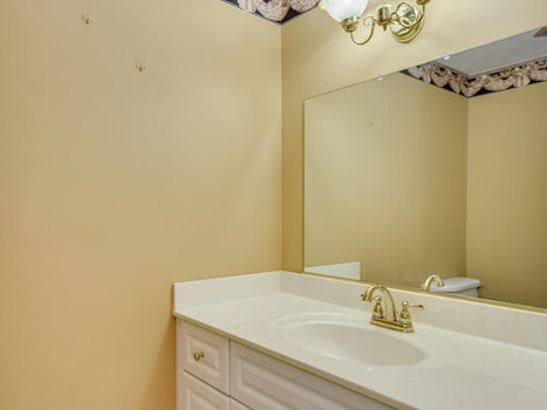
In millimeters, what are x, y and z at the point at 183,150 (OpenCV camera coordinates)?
(-380, -226, 1562)

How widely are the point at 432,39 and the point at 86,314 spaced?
158 cm

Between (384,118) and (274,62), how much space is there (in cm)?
68

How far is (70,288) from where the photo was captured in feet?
4.16

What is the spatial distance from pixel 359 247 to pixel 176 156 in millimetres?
871

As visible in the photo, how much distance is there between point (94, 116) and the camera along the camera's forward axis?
1336 millimetres

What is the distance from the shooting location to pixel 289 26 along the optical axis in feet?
6.19

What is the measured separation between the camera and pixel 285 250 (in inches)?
74.7

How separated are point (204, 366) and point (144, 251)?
1.62ft

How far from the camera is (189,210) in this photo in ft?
5.18

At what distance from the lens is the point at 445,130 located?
4.53 ft

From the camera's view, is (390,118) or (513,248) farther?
(390,118)

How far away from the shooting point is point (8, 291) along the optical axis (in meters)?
1.15

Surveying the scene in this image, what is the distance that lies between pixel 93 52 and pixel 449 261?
148 centimetres

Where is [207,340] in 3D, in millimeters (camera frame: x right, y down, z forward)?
(-243, 501, 1346)

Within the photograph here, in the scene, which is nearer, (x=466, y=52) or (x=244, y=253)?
(x=466, y=52)

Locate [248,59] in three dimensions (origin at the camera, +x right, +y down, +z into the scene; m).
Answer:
(-0.12, -0.69, 1.80)

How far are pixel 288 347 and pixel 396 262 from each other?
624mm

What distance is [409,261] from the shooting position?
1439mm

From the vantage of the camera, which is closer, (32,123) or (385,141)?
(32,123)

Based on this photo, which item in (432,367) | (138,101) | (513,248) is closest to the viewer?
(432,367)

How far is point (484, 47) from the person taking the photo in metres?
1.24

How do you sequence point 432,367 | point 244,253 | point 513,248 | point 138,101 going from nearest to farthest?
point 432,367, point 513,248, point 138,101, point 244,253
